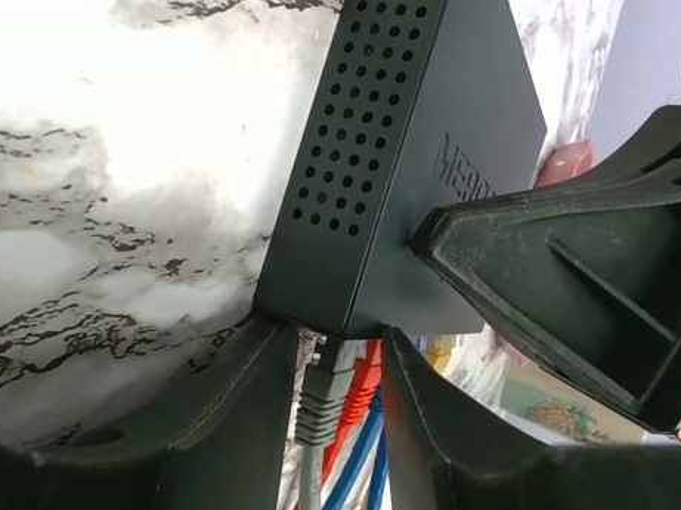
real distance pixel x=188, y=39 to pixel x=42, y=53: 2.7 centimetres.
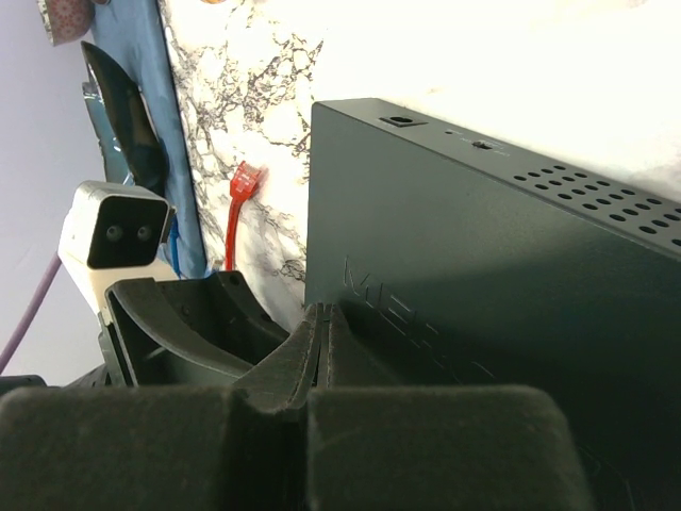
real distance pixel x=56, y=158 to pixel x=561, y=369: 65.1 centimetres.
